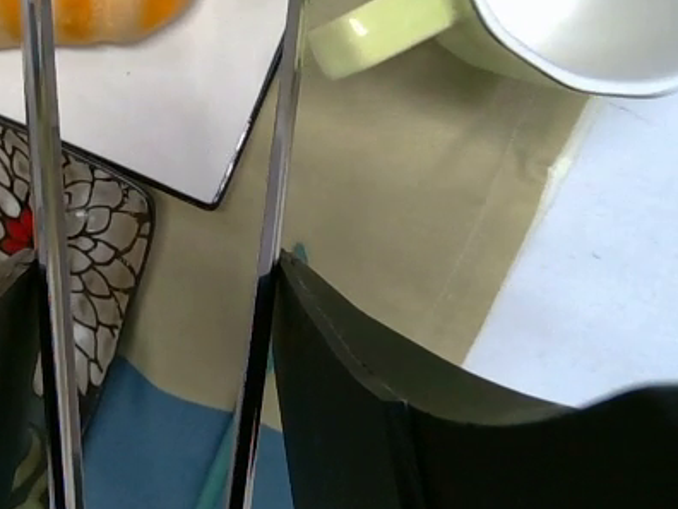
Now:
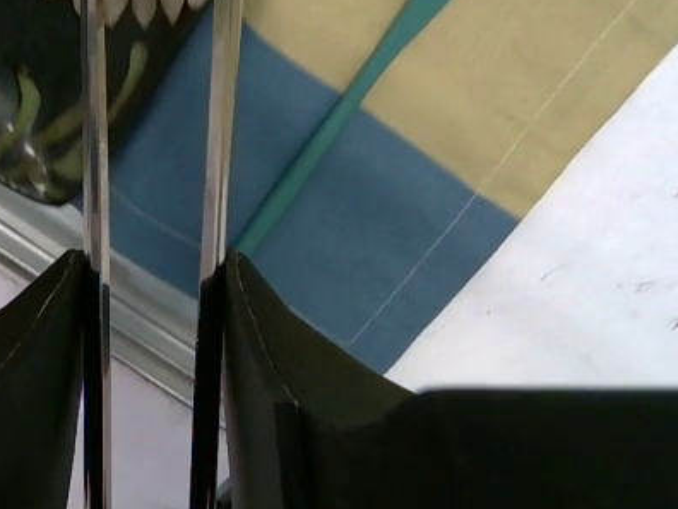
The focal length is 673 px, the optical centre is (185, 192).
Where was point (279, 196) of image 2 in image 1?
[205, 496]
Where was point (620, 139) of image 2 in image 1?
hidden
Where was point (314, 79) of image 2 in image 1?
[207, 407]
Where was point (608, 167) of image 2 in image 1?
hidden
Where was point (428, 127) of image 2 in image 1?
hidden
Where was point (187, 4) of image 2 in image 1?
[91, 380]
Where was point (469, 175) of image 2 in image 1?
hidden
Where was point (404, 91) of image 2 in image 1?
hidden
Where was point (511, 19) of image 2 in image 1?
hidden
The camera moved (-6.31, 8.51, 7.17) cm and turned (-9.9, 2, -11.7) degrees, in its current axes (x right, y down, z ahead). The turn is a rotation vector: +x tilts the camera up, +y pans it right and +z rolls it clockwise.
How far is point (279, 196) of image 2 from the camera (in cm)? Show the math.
Same point in image 1: (205, 496)
Lens distortion: small
With the camera's turn undone = (205, 496) rotated by (9.9, -2, 11.7) degrees = (134, 361)
Parallax in y = 361 - 196 = 165 px
Pixels from centre = 361 - 192 = 169 px
Depth = (focal length * move down - pixels from centre * move ahead) / parallax = (673 * 8.51 - 169 * 7.17) / 165 = (5727.23 - 1211.73) / 165 = 4515.5 / 165 = 27.4 cm
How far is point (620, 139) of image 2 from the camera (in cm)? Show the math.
Same point in image 1: hidden, so can't triangulate
Estimated depth ~ 24.0 cm
